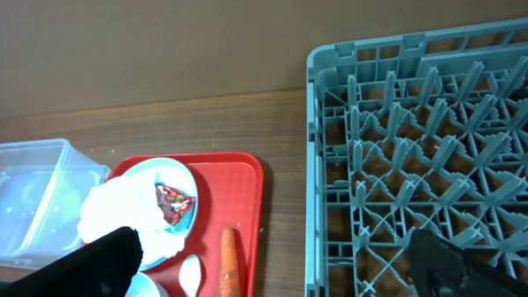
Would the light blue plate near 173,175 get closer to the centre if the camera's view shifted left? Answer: yes
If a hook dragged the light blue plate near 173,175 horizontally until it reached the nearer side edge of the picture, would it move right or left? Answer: left
